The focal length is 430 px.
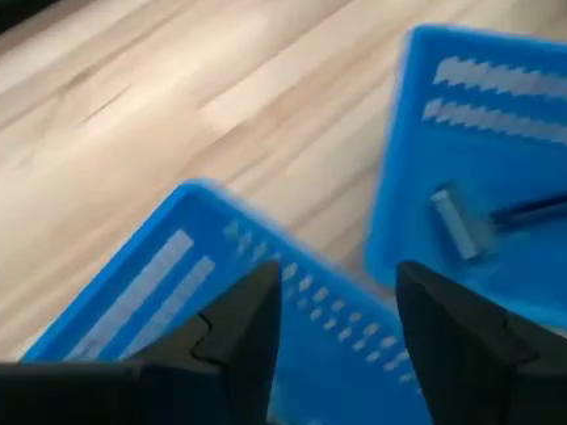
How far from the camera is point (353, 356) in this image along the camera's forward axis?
176mm

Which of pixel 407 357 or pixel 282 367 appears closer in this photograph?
pixel 407 357

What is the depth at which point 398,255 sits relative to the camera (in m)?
0.195

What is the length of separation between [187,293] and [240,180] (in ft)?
0.224

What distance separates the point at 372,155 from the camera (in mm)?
219

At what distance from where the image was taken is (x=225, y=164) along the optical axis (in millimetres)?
224

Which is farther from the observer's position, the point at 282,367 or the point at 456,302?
the point at 282,367

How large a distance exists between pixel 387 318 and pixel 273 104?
0.144 meters

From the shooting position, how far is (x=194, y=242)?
0.545 feet

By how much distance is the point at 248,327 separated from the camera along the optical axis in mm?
72

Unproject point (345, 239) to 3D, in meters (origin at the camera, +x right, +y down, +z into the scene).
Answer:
(0.030, 0.013, 0.203)

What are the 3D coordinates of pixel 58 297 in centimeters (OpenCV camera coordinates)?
(-10.5, 4.0, 20.3)

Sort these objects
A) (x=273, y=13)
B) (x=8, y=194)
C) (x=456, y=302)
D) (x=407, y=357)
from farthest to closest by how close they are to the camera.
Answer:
(x=273, y=13), (x=8, y=194), (x=407, y=357), (x=456, y=302)

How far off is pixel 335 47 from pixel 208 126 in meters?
0.089

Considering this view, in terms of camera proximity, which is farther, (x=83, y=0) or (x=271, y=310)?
(x=83, y=0)

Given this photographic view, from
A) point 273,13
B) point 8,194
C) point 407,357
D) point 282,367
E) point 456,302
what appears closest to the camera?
point 456,302

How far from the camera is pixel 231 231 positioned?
0.159m

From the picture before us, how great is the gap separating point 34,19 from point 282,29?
0.524 feet

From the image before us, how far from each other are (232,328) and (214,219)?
0.303ft

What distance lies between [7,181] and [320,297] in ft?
0.600

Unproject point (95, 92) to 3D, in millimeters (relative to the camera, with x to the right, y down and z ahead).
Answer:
(-108, -69, 248)

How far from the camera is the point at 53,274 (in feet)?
0.682

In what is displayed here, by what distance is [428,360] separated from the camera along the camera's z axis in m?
0.085
